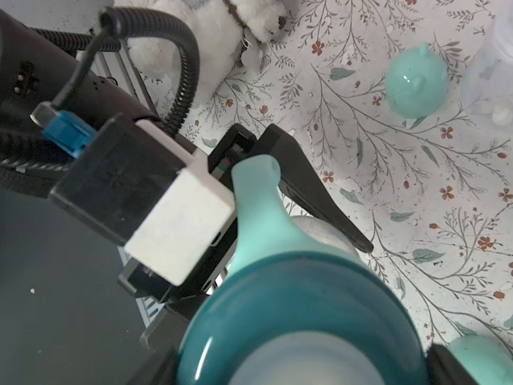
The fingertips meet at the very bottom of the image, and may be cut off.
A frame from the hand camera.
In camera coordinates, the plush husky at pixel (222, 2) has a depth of 40.5 cm.
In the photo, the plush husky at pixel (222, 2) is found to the left of the gripper.
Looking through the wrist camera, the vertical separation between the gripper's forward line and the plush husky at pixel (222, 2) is 8.3 cm up.
